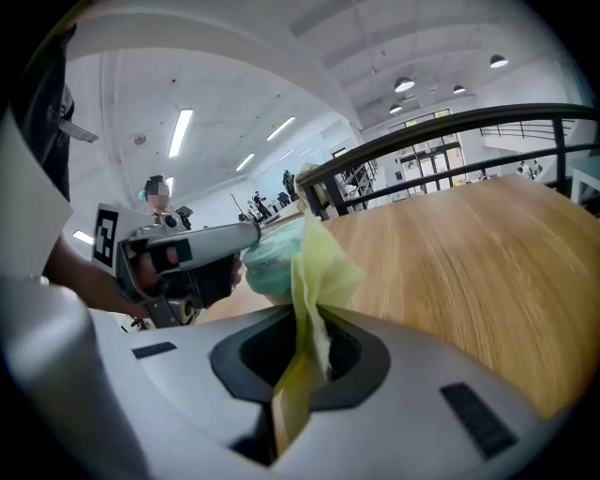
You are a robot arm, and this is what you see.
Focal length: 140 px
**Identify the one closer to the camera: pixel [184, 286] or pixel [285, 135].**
pixel [184, 286]

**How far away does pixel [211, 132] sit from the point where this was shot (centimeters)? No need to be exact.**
around 278 centimetres

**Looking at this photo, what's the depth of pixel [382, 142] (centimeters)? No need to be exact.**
around 47 centimetres

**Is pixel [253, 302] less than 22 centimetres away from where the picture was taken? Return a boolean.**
false

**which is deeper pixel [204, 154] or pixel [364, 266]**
pixel [204, 154]

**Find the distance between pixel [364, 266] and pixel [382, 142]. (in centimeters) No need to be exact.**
around 51 centimetres

